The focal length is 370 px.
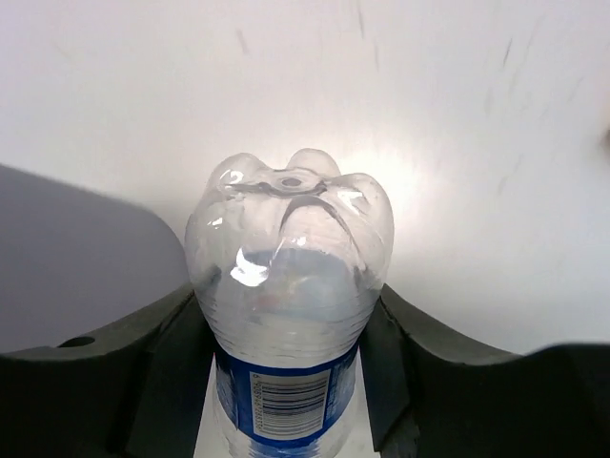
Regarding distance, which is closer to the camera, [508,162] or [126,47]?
[508,162]

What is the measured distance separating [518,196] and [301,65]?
0.231 m

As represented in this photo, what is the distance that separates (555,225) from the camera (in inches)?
12.03

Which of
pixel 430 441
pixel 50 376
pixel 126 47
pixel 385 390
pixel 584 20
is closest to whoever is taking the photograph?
pixel 50 376

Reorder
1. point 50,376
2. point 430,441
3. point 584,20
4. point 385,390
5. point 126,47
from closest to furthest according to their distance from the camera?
point 50,376
point 430,441
point 385,390
point 584,20
point 126,47

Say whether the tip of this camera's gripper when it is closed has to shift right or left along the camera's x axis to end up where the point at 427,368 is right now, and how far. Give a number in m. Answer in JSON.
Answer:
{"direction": "right", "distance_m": 0.028}

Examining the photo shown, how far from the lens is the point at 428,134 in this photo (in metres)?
0.332

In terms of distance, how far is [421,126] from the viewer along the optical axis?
1.095 ft

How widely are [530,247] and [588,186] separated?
0.221 ft

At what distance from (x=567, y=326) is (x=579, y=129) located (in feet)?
0.535

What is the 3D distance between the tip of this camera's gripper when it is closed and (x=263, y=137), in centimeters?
24.5

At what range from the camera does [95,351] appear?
0.067 m

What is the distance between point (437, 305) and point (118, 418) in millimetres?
293

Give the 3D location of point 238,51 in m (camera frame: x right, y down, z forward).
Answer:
(-0.068, -0.186, 0.376)

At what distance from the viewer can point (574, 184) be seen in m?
0.305

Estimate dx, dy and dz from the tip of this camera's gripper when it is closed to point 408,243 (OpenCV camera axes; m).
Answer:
(0.097, -0.009, 0.178)

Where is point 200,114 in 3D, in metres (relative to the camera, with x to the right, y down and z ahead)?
(-0.107, -0.123, 0.380)

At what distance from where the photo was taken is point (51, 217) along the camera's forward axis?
0.371 meters

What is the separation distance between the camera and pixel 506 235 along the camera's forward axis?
31.3 cm

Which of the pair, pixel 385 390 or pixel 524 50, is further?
pixel 524 50

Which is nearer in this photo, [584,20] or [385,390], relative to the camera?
[385,390]

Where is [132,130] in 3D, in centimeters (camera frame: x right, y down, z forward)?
(-18.4, -11.1, 39.4)

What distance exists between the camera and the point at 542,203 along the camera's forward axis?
1.013ft

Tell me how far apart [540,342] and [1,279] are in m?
0.512

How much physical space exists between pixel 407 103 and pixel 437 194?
0.286 feet

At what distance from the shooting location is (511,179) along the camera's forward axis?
0.315 m

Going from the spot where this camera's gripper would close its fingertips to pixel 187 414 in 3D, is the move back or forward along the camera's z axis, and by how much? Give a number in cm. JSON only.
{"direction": "back", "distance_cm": 4.3}
